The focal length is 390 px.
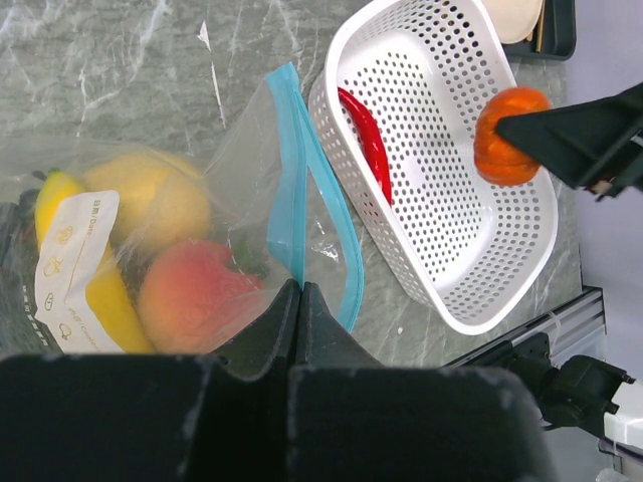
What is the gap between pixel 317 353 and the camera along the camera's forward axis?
0.08 metres

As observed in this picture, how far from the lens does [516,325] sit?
0.61 meters

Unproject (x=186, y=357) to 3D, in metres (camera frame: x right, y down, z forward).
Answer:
(-0.012, 0.010, 0.034)

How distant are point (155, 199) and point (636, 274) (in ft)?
2.57

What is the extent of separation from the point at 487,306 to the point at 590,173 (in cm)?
22.5

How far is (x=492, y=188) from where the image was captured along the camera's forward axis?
53.8cm

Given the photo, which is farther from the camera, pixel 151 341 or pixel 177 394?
pixel 151 341

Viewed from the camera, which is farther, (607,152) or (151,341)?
(607,152)

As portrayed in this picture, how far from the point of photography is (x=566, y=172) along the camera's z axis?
286 mm

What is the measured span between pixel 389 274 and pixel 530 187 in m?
0.22

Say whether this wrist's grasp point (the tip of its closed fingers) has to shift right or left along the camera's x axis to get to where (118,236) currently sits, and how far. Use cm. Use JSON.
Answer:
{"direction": "left", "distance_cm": 11.9}

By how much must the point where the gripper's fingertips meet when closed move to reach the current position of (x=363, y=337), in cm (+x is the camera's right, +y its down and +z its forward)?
(5.6, 9.2, 31.0)

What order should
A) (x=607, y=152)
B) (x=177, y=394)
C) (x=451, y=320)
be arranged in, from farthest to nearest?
(x=451, y=320) → (x=607, y=152) → (x=177, y=394)

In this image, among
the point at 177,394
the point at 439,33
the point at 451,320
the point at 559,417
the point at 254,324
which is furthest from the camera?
the point at 559,417

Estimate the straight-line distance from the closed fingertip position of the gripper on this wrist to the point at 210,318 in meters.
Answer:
0.10

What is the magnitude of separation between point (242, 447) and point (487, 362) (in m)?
0.58

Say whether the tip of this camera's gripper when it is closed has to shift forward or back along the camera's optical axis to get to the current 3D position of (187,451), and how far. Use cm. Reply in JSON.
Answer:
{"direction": "back", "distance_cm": 11.7}

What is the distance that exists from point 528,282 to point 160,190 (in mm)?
425

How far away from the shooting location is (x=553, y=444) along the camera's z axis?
66.4 centimetres

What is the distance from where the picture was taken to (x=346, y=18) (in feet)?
1.42

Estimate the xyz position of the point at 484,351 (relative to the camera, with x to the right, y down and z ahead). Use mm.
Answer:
(237, 156, 564)

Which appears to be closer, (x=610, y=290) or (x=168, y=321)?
(x=168, y=321)

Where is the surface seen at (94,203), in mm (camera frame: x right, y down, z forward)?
(-135, -24, 233)

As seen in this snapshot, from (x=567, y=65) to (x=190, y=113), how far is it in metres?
0.65

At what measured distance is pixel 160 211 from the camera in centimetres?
26.1

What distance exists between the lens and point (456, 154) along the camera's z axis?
52.1 centimetres

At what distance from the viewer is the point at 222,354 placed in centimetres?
7.9
